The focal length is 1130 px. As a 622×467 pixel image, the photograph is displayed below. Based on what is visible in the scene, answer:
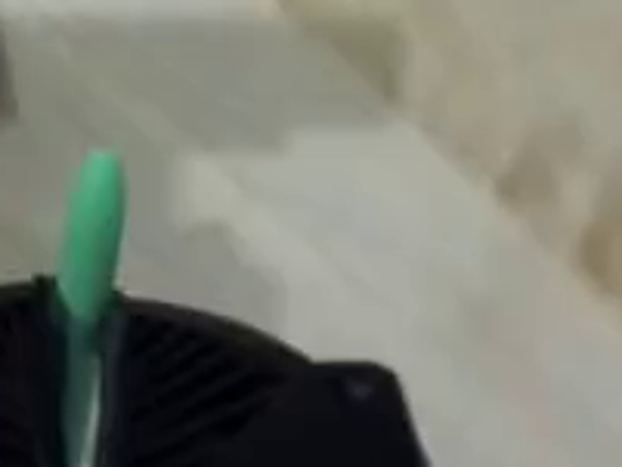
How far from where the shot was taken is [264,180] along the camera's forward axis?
332mm

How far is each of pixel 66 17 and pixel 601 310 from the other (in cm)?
18.9

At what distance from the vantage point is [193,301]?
33.0 cm

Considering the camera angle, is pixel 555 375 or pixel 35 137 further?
pixel 555 375

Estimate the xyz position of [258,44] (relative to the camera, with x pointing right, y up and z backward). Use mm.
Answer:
(-15, 54, -325)

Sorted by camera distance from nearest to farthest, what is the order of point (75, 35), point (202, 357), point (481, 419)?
point (202, 357)
point (75, 35)
point (481, 419)

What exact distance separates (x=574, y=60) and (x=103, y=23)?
0.468 ft

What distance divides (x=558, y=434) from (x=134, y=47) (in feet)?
0.594

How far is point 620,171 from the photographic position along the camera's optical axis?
37.1 centimetres

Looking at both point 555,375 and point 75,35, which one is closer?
point 75,35

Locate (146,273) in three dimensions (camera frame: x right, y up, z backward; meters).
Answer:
(-0.047, -0.012, -0.324)

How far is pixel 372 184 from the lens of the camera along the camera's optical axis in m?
0.344

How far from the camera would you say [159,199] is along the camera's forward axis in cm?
32.2

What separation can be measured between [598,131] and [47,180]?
0.551 ft

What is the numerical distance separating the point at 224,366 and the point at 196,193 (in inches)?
6.63

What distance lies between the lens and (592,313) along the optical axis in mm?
376

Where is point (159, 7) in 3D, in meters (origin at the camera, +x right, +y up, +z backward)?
(-0.042, 0.063, -0.314)

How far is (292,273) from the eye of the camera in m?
0.340

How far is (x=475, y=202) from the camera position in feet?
1.169

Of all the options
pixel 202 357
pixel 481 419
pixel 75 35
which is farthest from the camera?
pixel 481 419

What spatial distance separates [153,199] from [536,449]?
148 mm

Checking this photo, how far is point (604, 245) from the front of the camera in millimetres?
374

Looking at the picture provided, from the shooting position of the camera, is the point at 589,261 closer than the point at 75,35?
No
